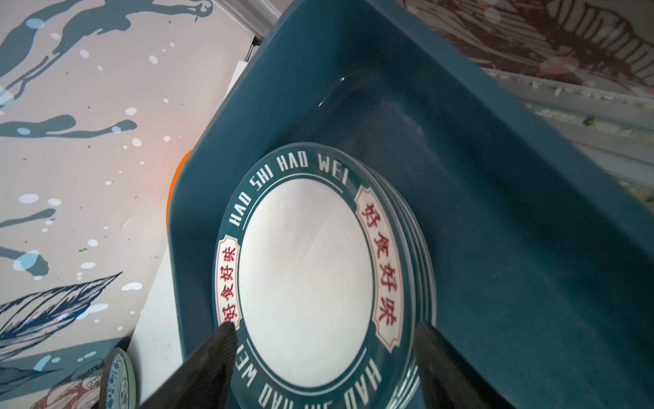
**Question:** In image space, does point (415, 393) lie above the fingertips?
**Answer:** no

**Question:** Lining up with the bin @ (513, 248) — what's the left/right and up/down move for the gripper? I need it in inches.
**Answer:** right by 4.0 inches and up by 0.4 inches

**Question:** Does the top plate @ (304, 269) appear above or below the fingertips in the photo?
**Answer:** above

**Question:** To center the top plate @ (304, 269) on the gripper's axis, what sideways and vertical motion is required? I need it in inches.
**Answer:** left by 0.5 inches and down by 1.0 inches

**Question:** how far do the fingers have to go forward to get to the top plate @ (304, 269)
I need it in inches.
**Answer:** approx. 2.5 inches

